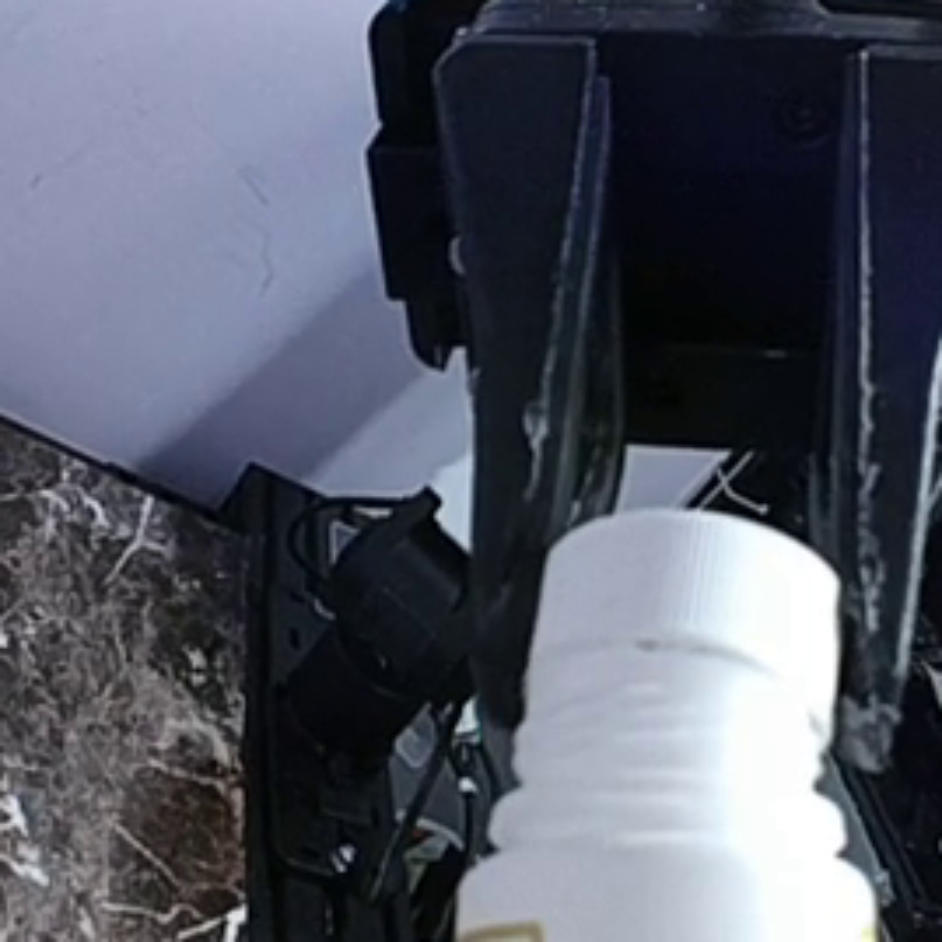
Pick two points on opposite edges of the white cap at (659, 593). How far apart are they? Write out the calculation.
Real size ~ 2.5 cm
Endpoints: (546, 563), (837, 641)
Apparent size = sqrt((837 - 546)**2 + (641 - 563)**2) = 301 px
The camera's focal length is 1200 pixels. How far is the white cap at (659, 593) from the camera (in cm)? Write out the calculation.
Depth = focal length * real size / apparent size = 1200 * 2.5 / 301 = 10.0 cm
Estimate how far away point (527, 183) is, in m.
0.13
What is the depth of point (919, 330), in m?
0.12
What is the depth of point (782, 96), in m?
0.14
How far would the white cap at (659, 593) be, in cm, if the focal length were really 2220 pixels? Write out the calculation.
Depth = focal length * real size / apparent size = 2220 * 2.5 / 301 = 18.4 cm
